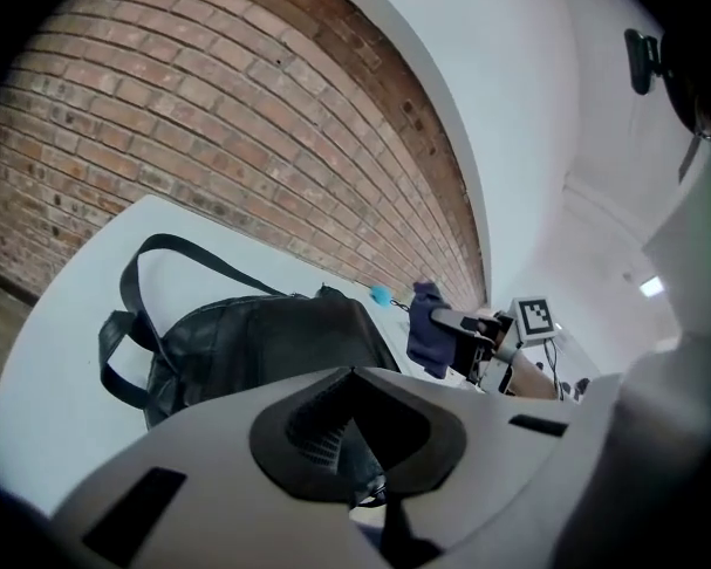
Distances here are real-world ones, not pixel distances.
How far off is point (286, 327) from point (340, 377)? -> I'd say 156 mm.
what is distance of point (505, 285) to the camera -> Looks like 1803 mm.
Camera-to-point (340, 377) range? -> The depth is 92 mm.
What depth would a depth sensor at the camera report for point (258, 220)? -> It's about 468 mm away.
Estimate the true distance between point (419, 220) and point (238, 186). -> 718 mm or so.
